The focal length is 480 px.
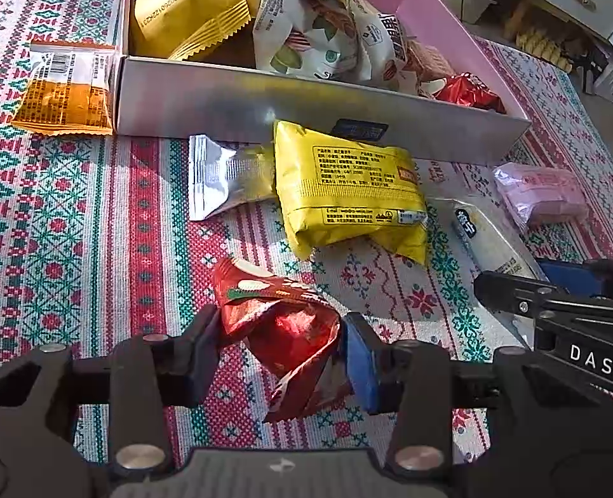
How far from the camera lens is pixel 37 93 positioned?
189 millimetres

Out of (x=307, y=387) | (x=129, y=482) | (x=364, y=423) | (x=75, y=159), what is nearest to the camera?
(x=129, y=482)

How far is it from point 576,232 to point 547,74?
252 mm

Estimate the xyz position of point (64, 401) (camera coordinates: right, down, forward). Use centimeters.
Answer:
(-4.6, 3.0, 7.9)

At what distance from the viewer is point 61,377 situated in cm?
8.1

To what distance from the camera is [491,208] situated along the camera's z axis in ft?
0.800

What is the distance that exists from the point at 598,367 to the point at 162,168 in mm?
201

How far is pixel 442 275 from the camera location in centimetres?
23.5

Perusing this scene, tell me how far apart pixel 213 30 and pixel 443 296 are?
0.167m

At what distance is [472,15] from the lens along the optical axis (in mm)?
1271

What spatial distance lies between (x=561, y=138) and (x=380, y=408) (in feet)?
1.295

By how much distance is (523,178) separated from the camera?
10.74 inches

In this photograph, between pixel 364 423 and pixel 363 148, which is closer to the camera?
pixel 364 423

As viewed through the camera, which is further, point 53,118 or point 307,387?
point 53,118

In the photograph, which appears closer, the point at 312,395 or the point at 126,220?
the point at 312,395

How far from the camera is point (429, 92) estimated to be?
0.293m

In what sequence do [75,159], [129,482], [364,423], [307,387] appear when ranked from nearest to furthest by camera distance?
[129,482] < [307,387] < [364,423] < [75,159]

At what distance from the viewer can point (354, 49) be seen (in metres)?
0.241

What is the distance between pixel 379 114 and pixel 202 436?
17.5cm

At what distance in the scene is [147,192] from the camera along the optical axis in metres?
0.202

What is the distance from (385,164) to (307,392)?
0.115m

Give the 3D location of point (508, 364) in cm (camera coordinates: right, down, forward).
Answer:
(4.3, 2.5, 9.4)

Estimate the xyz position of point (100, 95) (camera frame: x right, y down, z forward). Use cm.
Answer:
(-10.0, -7.4, 20.7)
